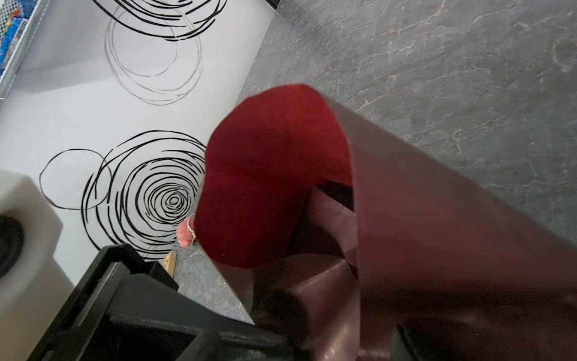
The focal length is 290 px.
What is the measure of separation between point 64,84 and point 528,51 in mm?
724

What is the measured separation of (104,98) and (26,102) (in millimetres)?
119

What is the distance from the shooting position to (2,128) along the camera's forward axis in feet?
1.799

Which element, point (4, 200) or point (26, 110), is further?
point (26, 110)

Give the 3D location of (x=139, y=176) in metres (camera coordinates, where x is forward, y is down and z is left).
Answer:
(0.674, -0.009, 0.334)

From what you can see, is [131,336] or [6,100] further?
[6,100]

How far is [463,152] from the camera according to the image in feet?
0.765

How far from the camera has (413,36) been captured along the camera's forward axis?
0.324 m

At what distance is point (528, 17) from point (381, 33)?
16.9 centimetres

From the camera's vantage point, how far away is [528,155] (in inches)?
7.73

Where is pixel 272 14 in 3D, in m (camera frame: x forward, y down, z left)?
(0.762, -0.408, 0.039)

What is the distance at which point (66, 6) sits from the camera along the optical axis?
1.847 feet

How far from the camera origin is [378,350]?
0.310ft

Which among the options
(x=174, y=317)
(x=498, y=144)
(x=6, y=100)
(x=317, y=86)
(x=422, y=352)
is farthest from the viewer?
(x=6, y=100)

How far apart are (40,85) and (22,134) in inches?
3.63

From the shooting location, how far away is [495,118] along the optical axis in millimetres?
223

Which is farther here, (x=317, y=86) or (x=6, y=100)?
(x=6, y=100)

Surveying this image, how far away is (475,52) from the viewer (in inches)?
10.12

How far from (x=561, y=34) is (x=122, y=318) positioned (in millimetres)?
330

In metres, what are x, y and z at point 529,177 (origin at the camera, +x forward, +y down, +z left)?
(0.192, -0.002, -0.170)

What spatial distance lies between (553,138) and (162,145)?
0.688 meters

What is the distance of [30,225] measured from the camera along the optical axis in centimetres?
10.3

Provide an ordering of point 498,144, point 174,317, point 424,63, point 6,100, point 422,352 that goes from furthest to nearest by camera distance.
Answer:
point 6,100
point 424,63
point 498,144
point 174,317
point 422,352
